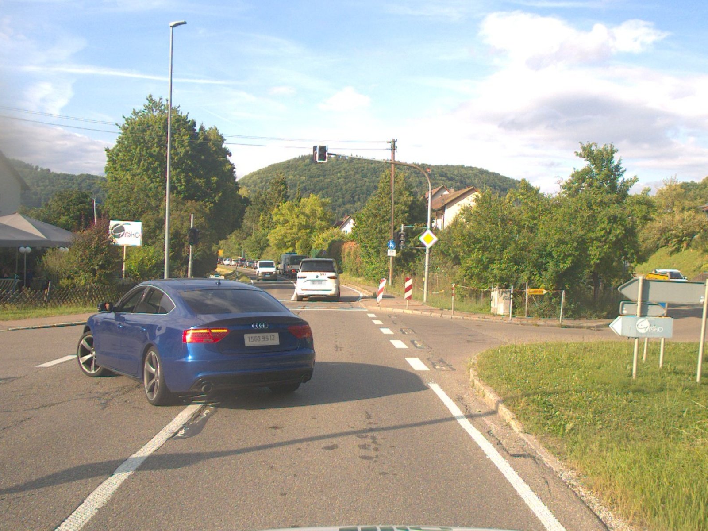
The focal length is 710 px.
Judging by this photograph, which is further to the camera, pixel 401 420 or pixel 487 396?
pixel 487 396

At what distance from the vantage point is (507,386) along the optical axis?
871cm

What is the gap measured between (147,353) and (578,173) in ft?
76.0

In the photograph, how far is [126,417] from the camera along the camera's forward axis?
7.43 m

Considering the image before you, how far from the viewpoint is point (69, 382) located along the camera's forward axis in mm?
9915

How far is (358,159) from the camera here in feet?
99.7

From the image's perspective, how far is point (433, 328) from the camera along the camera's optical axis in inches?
761

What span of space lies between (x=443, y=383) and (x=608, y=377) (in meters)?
2.51

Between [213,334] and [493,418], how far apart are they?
10.1 feet

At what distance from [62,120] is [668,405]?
42108mm

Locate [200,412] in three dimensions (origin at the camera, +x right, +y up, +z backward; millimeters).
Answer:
(-1635, -1491, -7608)

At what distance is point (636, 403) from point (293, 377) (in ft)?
12.8

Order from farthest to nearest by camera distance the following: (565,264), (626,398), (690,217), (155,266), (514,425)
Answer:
(690,217) → (155,266) → (565,264) → (626,398) → (514,425)

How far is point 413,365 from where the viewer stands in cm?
1162

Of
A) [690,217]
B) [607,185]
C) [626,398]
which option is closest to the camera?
[626,398]

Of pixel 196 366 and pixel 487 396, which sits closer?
pixel 196 366

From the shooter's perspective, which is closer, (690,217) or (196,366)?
(196,366)

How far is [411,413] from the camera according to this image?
7859 millimetres

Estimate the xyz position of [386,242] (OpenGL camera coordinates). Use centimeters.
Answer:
(235, 159, -5175)

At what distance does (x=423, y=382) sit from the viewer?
9.85m

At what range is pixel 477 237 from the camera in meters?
27.7

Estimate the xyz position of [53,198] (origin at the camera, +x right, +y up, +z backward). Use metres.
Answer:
(-20.56, 4.38, -48.94)

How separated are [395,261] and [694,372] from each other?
41.5m
